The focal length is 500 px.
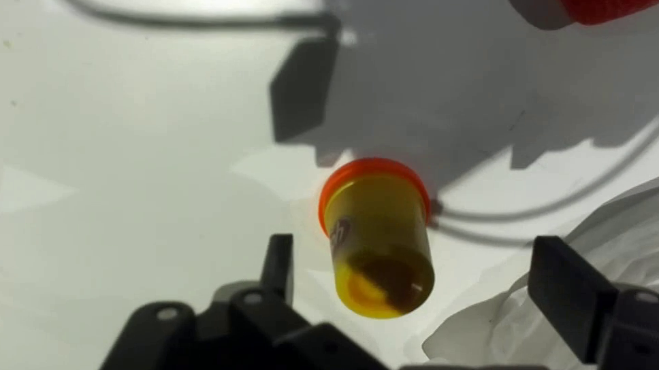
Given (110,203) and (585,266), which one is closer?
(585,266)

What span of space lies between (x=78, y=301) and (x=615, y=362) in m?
0.259

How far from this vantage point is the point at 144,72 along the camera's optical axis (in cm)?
20.3

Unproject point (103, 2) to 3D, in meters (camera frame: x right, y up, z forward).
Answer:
(-0.086, 0.069, 0.188)

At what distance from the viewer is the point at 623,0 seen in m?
0.156

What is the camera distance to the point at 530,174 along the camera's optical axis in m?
0.229

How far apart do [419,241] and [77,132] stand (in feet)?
0.501

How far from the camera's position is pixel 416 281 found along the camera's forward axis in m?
0.178

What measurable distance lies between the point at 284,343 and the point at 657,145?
0.205 m

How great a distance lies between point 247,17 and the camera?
7.57 inches

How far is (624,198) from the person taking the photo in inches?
9.30

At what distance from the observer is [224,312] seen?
118 mm

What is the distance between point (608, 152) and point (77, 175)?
9.42 inches

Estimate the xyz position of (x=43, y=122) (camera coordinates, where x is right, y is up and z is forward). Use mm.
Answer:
(-123, 27, 213)

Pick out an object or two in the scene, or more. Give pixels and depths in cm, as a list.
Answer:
- yellow cup (380, 232): 18.1 cm

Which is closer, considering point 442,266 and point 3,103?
point 3,103

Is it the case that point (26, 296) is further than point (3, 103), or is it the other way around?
point (26, 296)

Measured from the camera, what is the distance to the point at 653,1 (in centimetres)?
15.6
